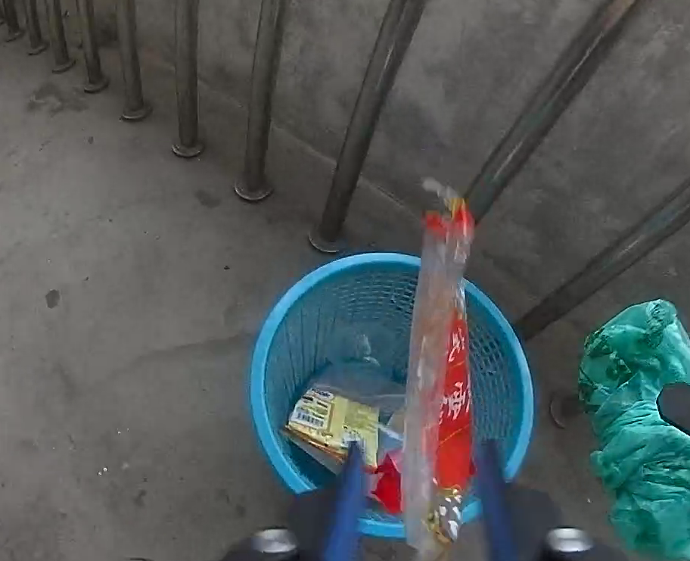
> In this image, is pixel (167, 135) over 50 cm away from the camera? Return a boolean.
True
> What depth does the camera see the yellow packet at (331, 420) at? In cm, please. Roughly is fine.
44 cm or so.
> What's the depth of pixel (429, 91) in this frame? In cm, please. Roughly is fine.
Looks like 56 cm.
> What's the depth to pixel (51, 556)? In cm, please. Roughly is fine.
I'd say 42 cm.
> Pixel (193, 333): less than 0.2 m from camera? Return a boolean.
False
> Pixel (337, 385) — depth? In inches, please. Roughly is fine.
Roughly 21 in from the viewpoint.
